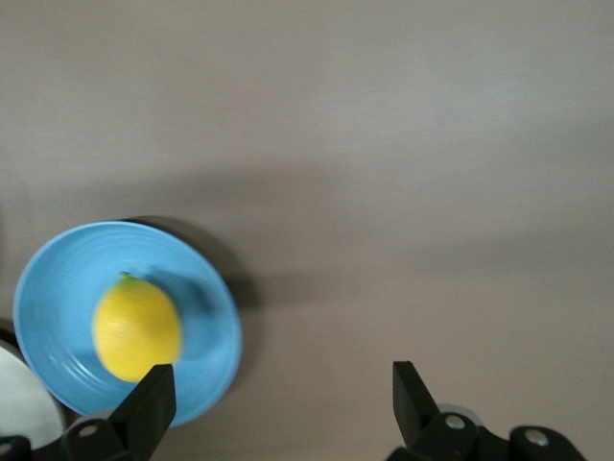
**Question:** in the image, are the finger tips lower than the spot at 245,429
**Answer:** No.

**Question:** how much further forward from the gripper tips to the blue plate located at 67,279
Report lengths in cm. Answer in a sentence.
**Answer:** Counting only the direction the gripper points, the blue plate located at 67,279 is ahead of the jaw tips by 17.0 centimetres.

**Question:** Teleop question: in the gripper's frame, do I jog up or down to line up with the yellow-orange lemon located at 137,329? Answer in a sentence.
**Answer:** In the gripper frame, pointing straight at the yellow-orange lemon located at 137,329 requires the gripper to move down.

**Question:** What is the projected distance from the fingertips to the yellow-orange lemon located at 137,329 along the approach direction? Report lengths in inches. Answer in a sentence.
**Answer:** Projected onto the approach axis, the distance from the fingertips to the yellow-orange lemon located at 137,329 comes to 4.8 inches.

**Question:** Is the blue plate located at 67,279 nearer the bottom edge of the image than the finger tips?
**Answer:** No.

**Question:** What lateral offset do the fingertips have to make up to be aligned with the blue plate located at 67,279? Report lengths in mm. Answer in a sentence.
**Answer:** I need to move sideways to line up with the blue plate located at 67,279, and the move is 205 millimetres to the left.

